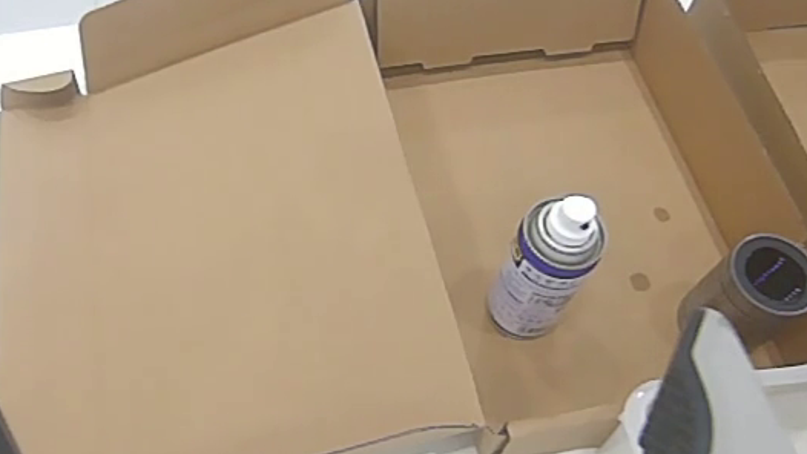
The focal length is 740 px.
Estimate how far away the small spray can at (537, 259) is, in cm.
37.5
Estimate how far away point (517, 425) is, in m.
0.363
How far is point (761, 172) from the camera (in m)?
0.447
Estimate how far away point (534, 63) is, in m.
0.557
